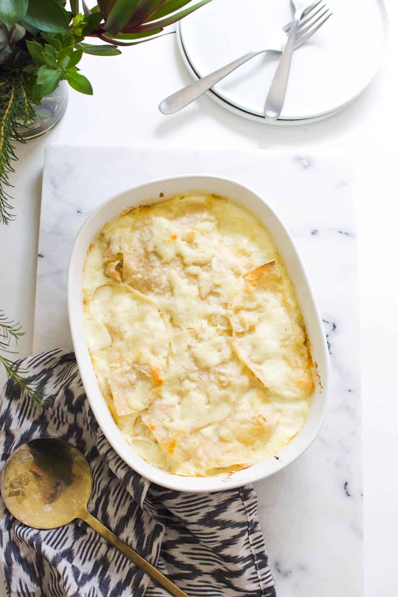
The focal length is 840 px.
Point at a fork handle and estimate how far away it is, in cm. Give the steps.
Position in the image: (282, 74)
Edges: (270, 120), (299, 10)
Size in the image = √((299 - 270)² + (120 - 10)²) = 114 px
True size ≈ 12.1 cm
Depth = focal length · true size / size in the image = 840 · 12.1 / 114 = 89.2 cm
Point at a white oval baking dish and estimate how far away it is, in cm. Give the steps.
Position in the image: (303, 299)
Edges: (153, 182), (244, 483)
Size in the image = √((244 - 153)² + (483 - 182)²) = 314 px
True size ≈ 29.0 cm
Depth = focal length · true size / size in the image = 840 · 29.0 / 314 = 77.6 cm
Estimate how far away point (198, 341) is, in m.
0.79
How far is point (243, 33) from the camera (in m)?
0.91
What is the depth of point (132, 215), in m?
0.82
